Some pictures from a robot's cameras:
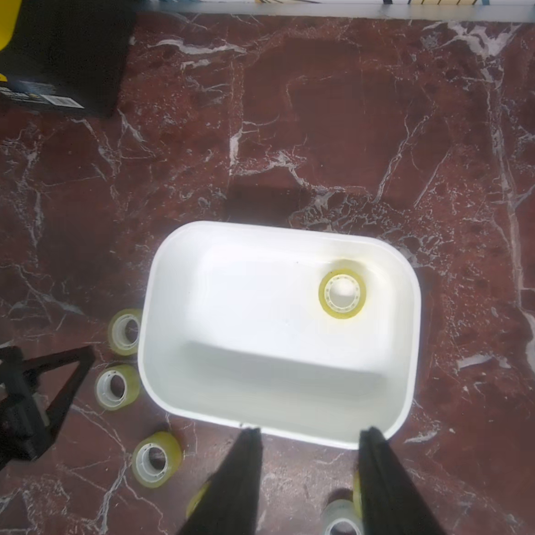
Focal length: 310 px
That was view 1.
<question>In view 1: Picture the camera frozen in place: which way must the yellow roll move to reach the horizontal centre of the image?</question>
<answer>Right</answer>
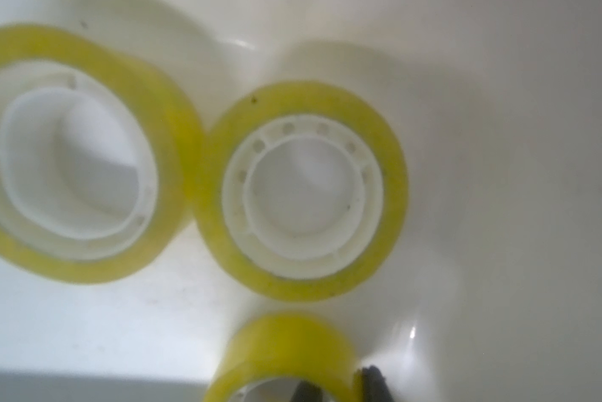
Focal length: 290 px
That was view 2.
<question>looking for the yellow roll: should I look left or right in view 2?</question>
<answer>Left</answer>
